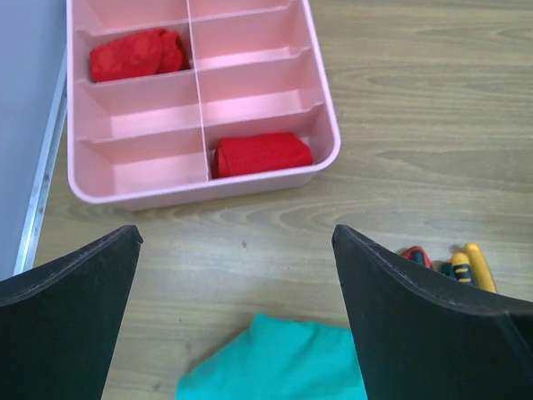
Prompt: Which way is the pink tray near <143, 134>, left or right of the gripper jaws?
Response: Left

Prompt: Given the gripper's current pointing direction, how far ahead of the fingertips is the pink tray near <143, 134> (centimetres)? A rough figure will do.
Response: Around 17 centimetres

